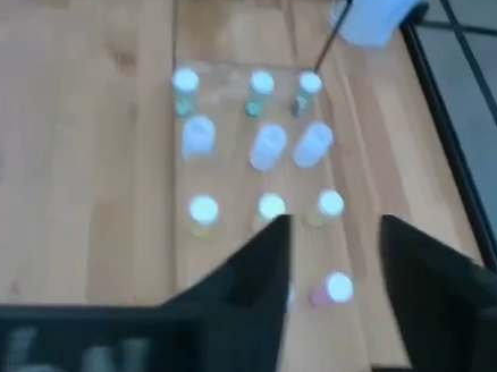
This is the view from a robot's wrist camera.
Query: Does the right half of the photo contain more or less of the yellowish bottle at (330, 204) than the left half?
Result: more
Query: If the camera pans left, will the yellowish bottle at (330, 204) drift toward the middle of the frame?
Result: no
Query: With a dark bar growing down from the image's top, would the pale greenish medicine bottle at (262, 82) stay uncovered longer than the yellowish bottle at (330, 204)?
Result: no
